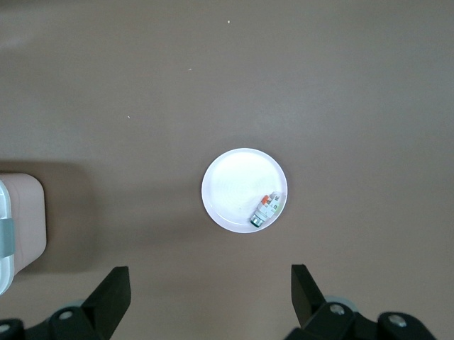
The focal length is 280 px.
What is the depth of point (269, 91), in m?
0.588
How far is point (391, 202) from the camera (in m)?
0.608
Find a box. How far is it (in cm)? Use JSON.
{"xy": [17, 227], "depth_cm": 50.2}
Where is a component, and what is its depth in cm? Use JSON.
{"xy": [266, 208], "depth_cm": 57.3}
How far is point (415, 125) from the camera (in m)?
0.592
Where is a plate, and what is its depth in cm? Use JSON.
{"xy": [233, 180], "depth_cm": 60.3}
